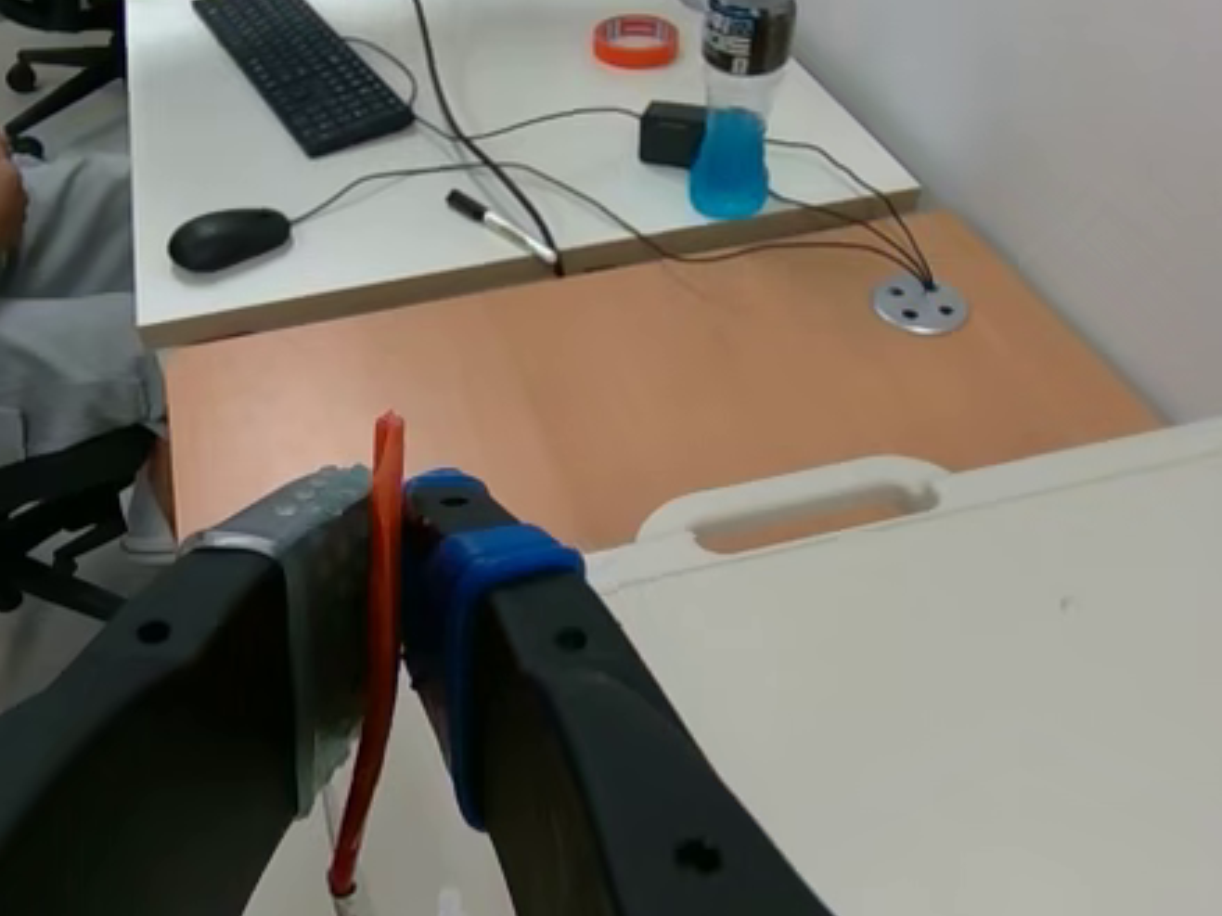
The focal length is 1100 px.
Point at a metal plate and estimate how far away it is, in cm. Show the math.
Pixel: (919, 310)
Endpoints: (875, 290), (965, 320)
Apparent size = sqrt((965 - 875)**2 + (320 - 290)**2) = 95 px
Physical size ~ 7.3 cm
Depth = focal length * physical size / apparent size = 1100 * 7.3 / 95 = 84.5 cm
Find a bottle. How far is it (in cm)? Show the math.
Pixel: (752, 12)
Endpoints: (707, 73), (776, 83)
Apparent size = sqrt((776 - 707)**2 + (83 - 73)**2) = 70 px
Physical size ~ 5.6 cm
Depth = focal length * physical size / apparent size = 1100 * 5.6 / 70 = 88.0 cm
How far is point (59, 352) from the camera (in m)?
1.095
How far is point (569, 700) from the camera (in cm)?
8.2
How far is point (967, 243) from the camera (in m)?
0.919
